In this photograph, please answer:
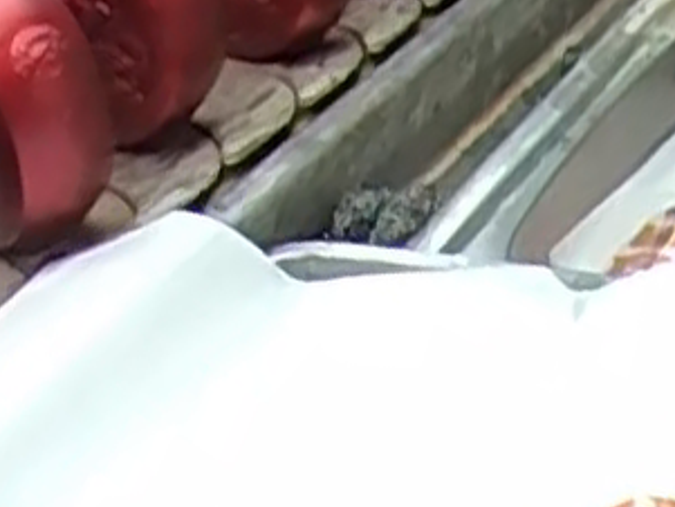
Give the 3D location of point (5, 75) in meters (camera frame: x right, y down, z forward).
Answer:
(-0.141, -0.076, 0.627)

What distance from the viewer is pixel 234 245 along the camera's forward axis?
676 mm

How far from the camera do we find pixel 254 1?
0.872m

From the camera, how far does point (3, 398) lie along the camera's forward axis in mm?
592

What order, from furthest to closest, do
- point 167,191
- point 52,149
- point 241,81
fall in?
point 241,81 > point 167,191 > point 52,149

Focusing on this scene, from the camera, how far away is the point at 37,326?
0.623m

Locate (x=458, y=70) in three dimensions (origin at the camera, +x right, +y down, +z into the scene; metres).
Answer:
(0.074, -0.111, 0.898)

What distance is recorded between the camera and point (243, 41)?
0.880m

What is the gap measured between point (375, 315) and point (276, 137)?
6.76 inches

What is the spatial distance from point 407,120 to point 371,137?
53 millimetres

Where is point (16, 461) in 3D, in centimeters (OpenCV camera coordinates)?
(-12.8, 8.3, 58.2)

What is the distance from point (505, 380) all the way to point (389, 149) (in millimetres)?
234

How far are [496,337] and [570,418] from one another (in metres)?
0.048

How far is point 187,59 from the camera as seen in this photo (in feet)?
2.533

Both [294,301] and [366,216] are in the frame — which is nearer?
[294,301]

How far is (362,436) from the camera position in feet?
1.988

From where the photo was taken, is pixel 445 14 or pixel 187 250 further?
pixel 445 14

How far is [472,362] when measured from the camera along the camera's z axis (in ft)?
2.007

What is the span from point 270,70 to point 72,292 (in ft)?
0.850

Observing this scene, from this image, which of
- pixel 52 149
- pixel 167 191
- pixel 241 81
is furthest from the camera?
pixel 241 81

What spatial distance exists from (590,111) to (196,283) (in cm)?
29.0

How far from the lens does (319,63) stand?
0.867 meters
